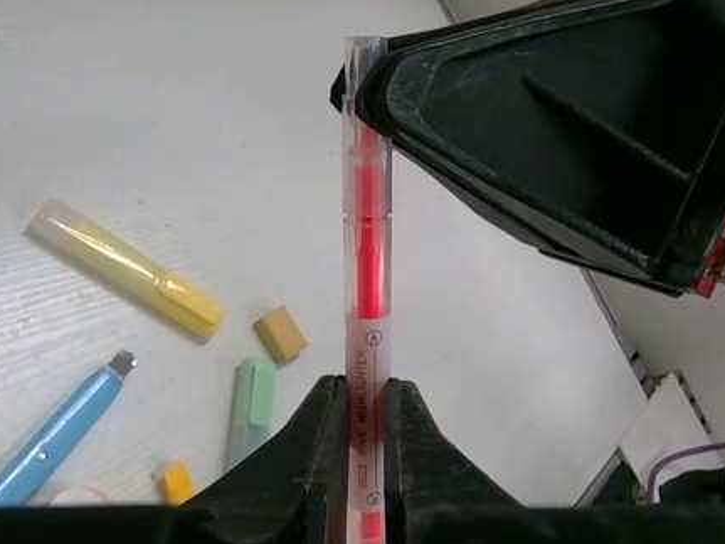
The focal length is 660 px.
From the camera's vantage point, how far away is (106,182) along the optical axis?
0.413 m

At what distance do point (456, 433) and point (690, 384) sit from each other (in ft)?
1.424

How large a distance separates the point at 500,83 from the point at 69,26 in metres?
0.393

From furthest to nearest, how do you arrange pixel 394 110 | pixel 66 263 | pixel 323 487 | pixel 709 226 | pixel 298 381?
1. pixel 298 381
2. pixel 66 263
3. pixel 709 226
4. pixel 394 110
5. pixel 323 487

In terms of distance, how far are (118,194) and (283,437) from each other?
0.346 meters

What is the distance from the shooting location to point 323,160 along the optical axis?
1.786ft

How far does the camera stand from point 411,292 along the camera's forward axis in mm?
550

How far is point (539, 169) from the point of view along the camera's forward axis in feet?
0.469

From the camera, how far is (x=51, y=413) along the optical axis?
13.34 inches

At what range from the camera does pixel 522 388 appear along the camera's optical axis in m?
0.595

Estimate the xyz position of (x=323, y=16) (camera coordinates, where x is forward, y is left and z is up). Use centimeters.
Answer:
(62.3, 3.5, 23.3)

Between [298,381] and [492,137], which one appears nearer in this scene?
[492,137]

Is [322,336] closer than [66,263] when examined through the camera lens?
No

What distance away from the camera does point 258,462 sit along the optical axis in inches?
3.71

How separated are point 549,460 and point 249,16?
1.508ft

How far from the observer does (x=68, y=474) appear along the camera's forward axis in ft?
1.088

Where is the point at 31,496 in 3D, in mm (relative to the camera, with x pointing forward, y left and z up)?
(311, 157, -106)

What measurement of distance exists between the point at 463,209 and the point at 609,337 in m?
0.244

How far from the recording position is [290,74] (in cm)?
56.0

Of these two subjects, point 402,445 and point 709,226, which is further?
point 709,226

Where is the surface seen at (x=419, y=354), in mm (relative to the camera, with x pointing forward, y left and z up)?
(527, -46, -67)

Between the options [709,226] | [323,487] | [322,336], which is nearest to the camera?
[323,487]

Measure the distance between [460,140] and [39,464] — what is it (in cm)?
28.1
